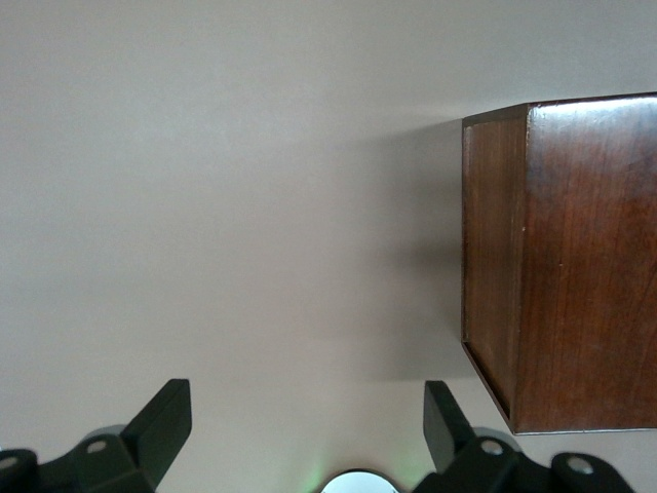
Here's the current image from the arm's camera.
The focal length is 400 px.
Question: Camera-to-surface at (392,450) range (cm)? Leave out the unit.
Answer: 69.6

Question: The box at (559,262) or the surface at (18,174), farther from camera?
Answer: surface at (18,174)

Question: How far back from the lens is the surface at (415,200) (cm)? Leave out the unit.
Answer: 58.4

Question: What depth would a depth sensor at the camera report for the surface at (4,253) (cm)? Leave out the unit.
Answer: 63.1

